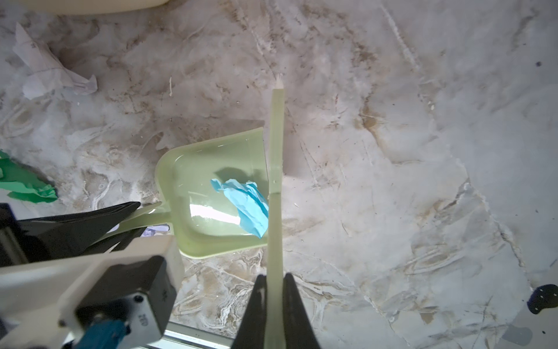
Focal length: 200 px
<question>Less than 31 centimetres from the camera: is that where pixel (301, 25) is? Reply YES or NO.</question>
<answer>YES</answer>
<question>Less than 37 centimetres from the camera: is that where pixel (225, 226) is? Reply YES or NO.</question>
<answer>YES</answer>
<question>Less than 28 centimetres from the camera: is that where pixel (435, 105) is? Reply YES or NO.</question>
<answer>YES</answer>
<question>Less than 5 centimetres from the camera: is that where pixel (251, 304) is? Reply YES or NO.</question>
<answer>NO</answer>
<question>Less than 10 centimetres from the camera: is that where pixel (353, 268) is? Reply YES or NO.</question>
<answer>NO</answer>
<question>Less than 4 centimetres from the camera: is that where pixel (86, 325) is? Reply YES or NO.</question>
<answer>NO</answer>
